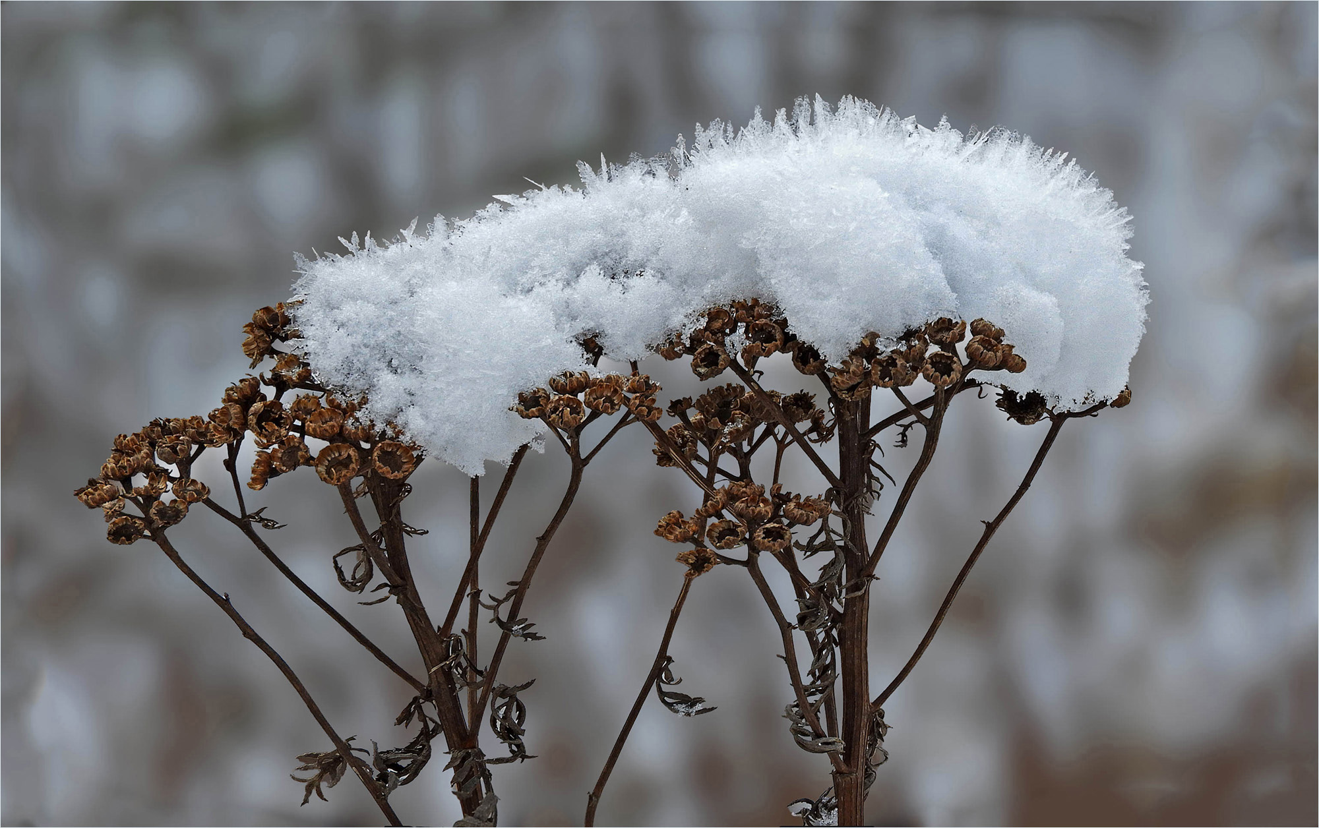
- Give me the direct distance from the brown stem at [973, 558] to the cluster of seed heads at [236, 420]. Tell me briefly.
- approx 5 in
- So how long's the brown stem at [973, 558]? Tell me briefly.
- About 2 in.
